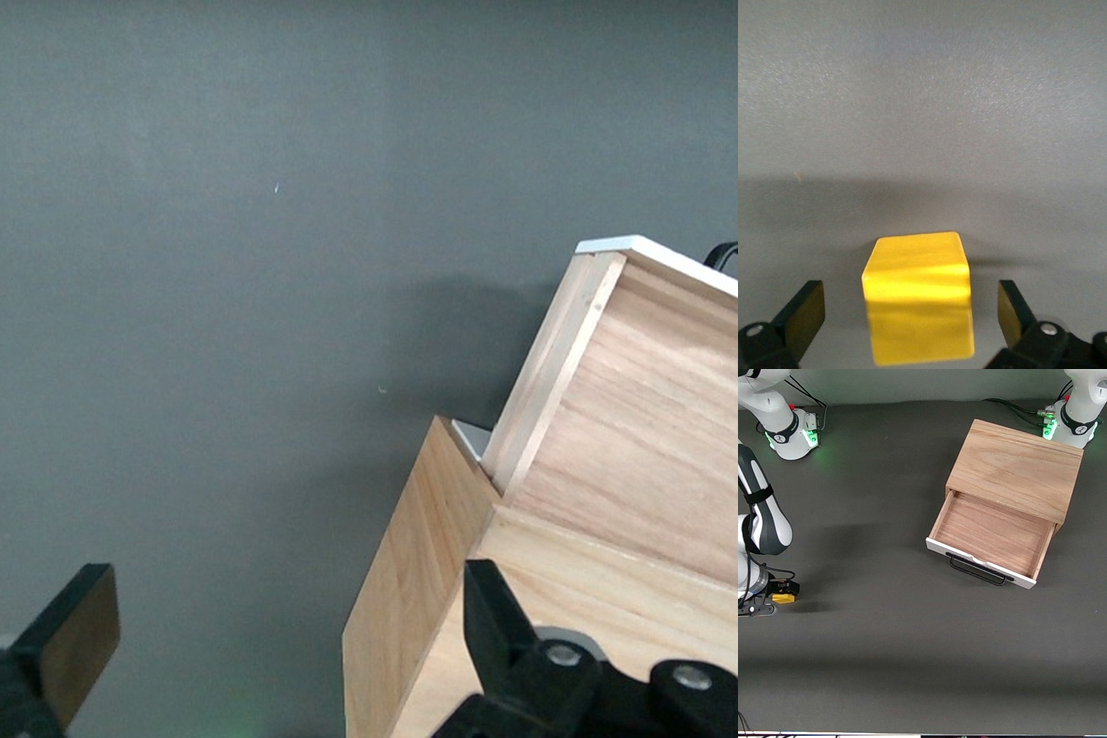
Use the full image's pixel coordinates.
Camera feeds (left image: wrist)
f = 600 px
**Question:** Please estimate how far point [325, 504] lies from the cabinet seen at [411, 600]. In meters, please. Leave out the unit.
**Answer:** 0.164

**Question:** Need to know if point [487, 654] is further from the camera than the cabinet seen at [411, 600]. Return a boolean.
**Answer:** False

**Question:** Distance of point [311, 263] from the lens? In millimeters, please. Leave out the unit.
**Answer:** 538

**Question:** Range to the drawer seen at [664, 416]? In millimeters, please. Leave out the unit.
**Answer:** 461

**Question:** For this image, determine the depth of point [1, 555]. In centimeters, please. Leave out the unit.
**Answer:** 57.9

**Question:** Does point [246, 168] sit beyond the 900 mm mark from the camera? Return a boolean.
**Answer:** False

